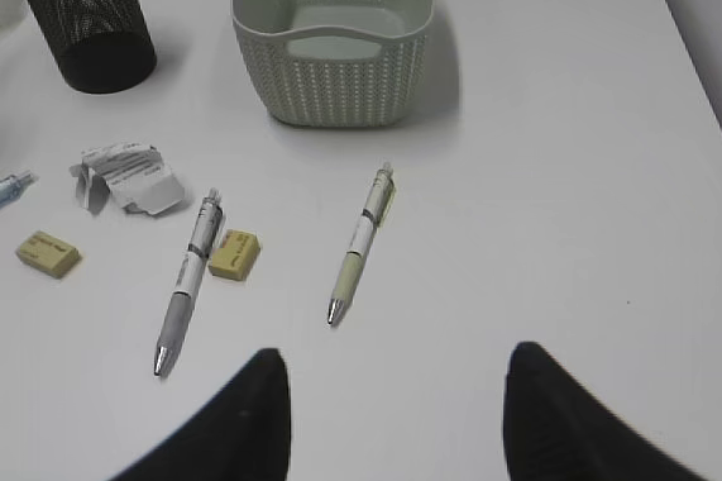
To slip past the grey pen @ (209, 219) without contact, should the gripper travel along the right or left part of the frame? Right
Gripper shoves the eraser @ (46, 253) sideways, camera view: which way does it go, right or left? Left
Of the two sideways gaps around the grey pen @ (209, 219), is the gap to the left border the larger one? No
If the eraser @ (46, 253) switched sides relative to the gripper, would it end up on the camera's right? Yes
